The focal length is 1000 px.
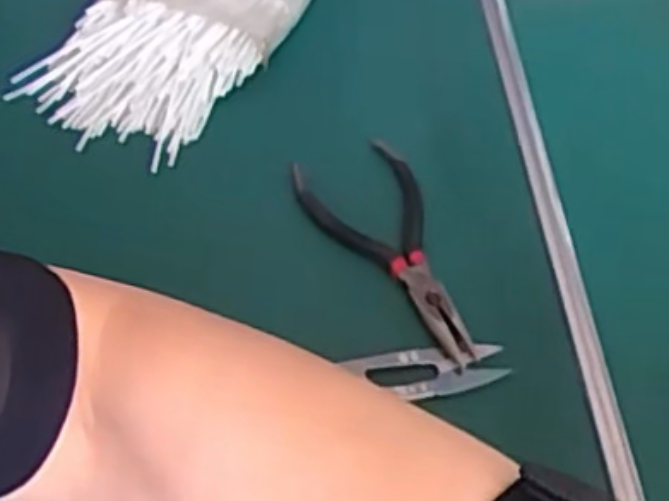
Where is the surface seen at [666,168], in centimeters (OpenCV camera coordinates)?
(21.0, -5.2, 63.5)

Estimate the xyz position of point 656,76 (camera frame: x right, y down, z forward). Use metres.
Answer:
(0.202, -0.110, 0.629)

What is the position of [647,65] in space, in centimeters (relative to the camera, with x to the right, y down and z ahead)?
(19.7, -11.7, 62.9)

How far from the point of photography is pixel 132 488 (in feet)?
0.941

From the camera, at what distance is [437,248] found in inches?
19.50

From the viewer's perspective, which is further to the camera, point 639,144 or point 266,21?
point 639,144

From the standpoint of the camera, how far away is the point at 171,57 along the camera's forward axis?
0.518m

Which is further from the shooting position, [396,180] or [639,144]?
[639,144]

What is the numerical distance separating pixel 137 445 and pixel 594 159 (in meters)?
0.441

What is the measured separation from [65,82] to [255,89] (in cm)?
10.0

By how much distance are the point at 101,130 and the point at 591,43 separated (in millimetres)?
315

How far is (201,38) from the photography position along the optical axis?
0.520m

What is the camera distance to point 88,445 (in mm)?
294

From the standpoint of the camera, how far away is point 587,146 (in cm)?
64.1

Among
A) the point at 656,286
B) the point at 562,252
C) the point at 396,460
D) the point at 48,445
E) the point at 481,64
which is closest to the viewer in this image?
the point at 396,460

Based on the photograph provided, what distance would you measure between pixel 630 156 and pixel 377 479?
44.1 cm

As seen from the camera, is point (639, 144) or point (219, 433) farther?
point (639, 144)

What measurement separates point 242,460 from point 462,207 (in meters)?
0.257

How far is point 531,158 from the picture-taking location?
45.0cm

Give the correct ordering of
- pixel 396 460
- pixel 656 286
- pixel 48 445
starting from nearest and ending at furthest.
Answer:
pixel 396 460, pixel 48 445, pixel 656 286

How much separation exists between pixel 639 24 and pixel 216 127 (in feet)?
0.948

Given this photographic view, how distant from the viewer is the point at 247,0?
0.530 m

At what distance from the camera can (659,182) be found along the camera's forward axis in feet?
2.085
